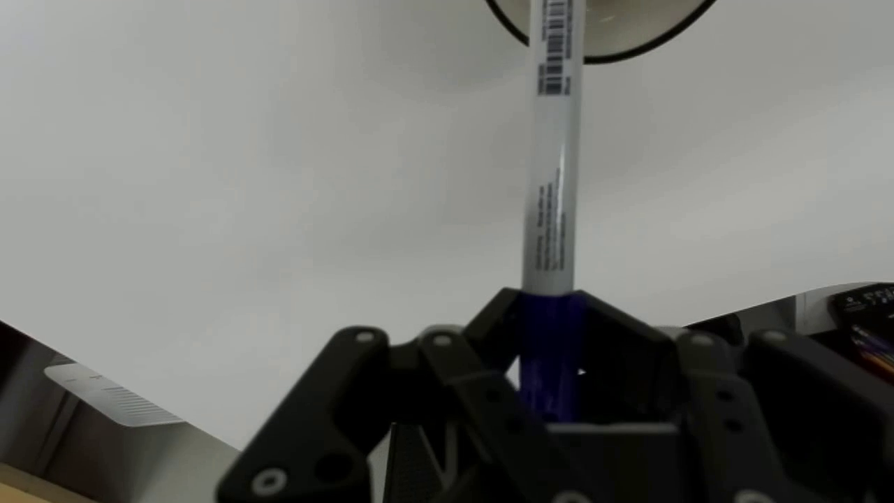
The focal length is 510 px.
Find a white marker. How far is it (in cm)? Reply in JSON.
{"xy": [550, 121], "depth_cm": 14.6}
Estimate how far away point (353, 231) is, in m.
0.39
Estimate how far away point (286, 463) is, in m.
0.09
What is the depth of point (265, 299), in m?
0.45
